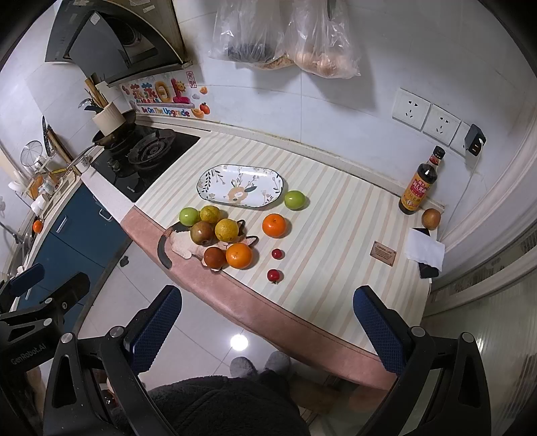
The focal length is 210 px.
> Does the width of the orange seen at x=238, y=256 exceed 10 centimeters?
no
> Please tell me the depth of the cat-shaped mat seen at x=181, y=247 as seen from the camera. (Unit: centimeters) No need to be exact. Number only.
56
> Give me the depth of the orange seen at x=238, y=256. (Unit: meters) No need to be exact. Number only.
0.48
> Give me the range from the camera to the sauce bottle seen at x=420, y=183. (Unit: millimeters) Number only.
442
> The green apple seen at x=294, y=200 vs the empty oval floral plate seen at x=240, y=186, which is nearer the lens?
green apple
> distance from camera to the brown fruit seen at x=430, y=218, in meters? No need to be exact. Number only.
0.48
